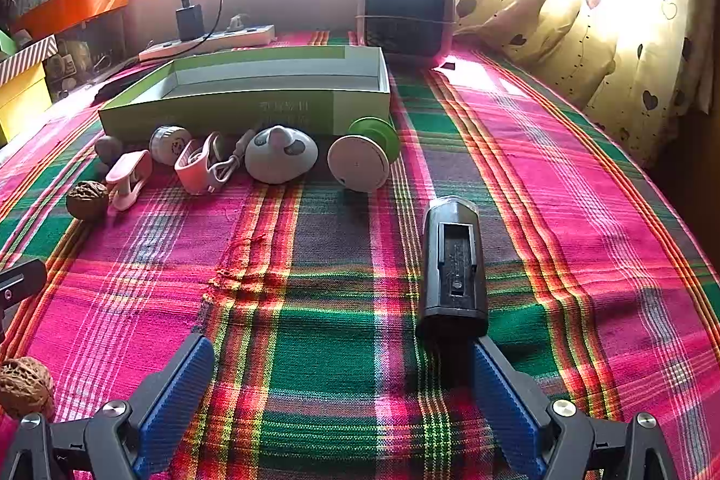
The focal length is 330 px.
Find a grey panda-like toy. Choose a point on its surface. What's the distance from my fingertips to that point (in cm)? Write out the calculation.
Where the fingertips would meet: at (337, 340), depth ≈ 12.9 cm
Grey panda-like toy: at (279, 154), depth ≈ 18.4 cm
Forward = object depth - fingertip depth = 18.4 - 12.9 = 5.5 cm
Right of the fingertips ≈ -3.2 cm
Down from the fingertips ≈ -9.0 cm
Straight-line distance = √(forward² + right² + down²) = √(5.5² + (-3.2)² + (-9.0)²) = 11.0 cm
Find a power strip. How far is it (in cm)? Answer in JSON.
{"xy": [212, 44], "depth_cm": 47.1}
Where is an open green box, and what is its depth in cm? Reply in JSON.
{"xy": [250, 102], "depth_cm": 21.0}
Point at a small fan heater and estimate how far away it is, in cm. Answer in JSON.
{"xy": [407, 15], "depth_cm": 31.2}
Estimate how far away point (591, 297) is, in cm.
12.3
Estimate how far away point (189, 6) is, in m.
0.440
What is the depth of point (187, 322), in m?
0.126
